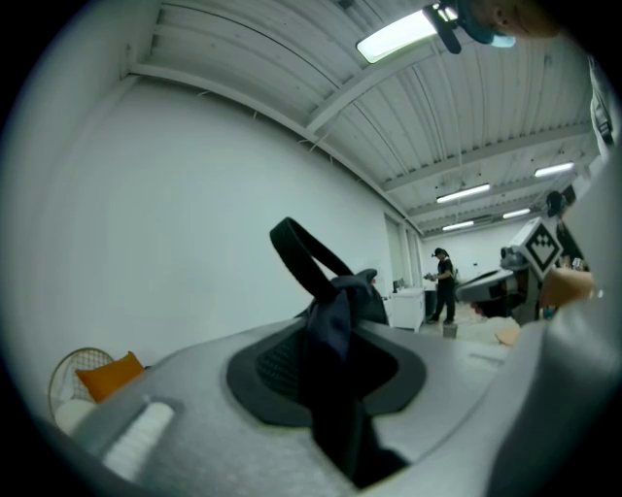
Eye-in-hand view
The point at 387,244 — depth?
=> 3.18 m.
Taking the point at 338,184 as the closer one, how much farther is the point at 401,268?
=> 1.91 m.
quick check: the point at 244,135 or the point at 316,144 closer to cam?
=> The point at 244,135.
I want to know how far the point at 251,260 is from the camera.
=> 1.21 m.
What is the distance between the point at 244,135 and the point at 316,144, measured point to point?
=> 0.93 m.
